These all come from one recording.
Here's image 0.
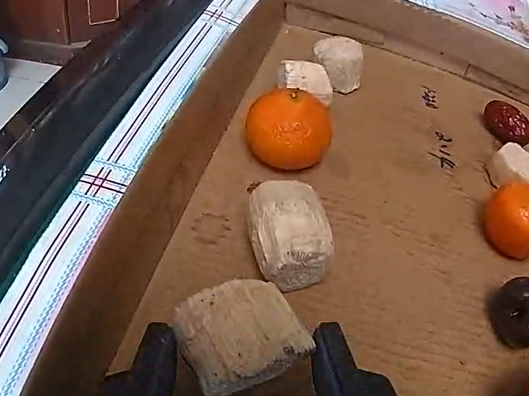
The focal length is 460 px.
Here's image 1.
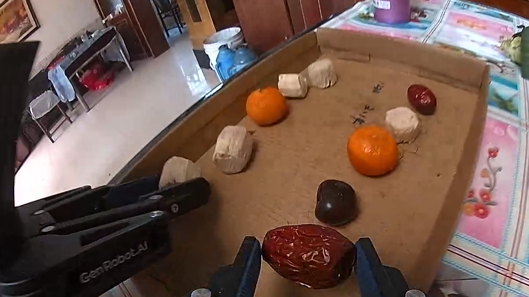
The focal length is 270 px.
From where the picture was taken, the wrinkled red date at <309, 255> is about 0.107 metres away.
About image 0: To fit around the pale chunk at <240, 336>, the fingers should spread 0.030 metres.
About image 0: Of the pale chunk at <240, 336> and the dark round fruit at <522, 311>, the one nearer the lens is the pale chunk.
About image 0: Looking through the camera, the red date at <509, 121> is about 0.221 metres away.
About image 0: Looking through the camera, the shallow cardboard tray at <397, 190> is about 0.194 metres away.
